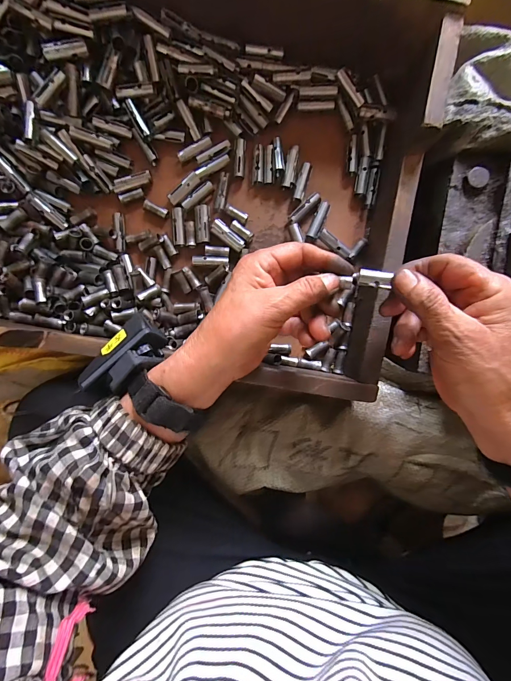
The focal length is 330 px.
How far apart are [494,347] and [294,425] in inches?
7.82

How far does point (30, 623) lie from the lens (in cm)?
20.0

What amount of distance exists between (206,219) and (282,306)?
0.160 meters

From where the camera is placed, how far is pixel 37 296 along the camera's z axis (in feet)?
0.974

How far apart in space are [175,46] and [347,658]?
51.4cm

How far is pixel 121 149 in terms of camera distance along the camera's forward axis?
0.332 meters

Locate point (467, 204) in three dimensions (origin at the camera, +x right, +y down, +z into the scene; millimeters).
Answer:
(198, -128, 311)

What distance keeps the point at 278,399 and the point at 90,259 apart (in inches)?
9.47

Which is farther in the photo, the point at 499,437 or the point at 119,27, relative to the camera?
the point at 119,27

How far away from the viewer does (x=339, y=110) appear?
0.331 meters

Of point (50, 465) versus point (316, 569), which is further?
point (316, 569)

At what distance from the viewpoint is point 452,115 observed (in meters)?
0.303

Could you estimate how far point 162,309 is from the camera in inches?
13.01

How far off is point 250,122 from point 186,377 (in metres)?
0.265

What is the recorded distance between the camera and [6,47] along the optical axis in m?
0.293

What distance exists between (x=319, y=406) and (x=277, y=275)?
0.164m

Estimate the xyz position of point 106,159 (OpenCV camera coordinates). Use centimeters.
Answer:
(-14.9, -18.0, 32.3)

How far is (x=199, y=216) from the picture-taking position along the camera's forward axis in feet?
1.081

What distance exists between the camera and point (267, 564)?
32.8 centimetres

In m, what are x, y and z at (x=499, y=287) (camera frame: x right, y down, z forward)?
(0.155, -0.034, 0.212)

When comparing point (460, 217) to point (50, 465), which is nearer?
point (50, 465)
